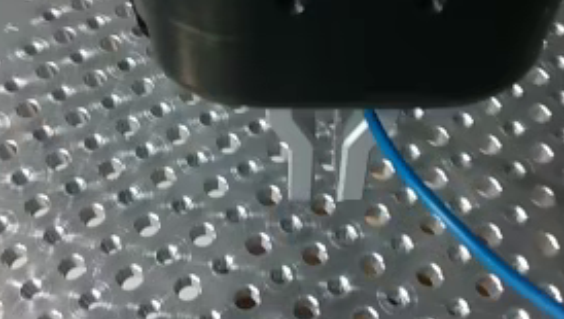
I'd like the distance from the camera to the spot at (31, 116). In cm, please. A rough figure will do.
The spot at (31, 116) sits about 25 cm away.
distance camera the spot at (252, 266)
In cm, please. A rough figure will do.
It's 22 cm away.
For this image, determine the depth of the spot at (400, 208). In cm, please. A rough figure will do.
Somewhere near 23 cm.
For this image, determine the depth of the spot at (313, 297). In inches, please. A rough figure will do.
I'd say 8 in.
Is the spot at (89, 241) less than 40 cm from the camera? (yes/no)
yes
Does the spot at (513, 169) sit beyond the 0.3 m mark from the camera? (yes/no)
no
